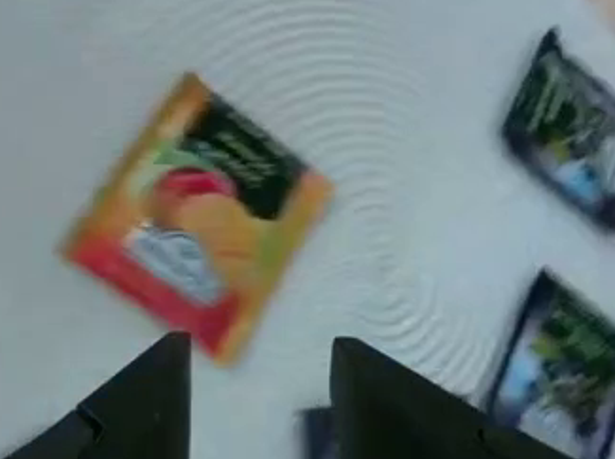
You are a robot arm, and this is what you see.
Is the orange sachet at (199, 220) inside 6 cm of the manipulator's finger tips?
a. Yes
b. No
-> b
